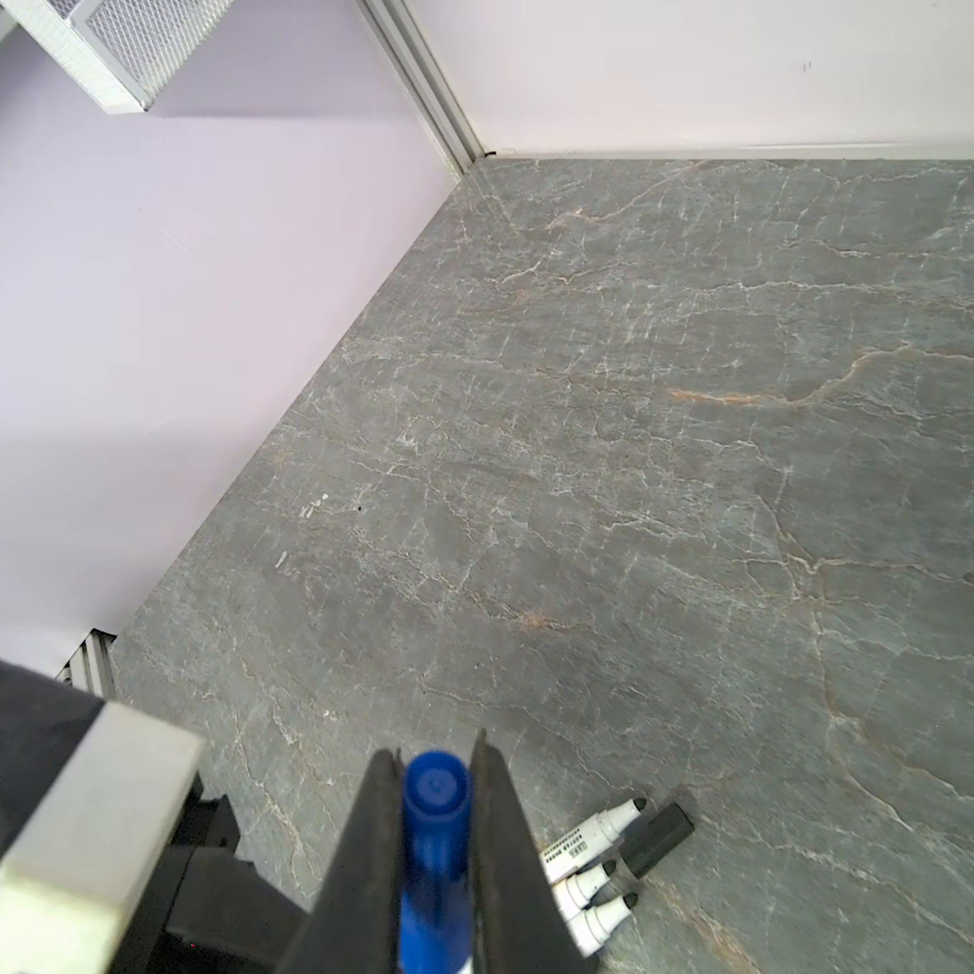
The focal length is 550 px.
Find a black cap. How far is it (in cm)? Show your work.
Position in the image: (657, 833)
Opposite edges: (624, 863), (683, 810)
Apparent size = √((683 - 624)² + (863 - 810)²) = 79 px
True size ≈ 3.5 cm
Distance = focal length · true size / apparent size = 550 · 3.5 / 79 = 24.4 cm
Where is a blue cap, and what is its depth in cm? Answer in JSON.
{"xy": [435, 829], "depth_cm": 7.5}
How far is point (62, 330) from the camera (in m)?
0.53
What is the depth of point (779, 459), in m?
0.31
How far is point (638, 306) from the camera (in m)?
0.42
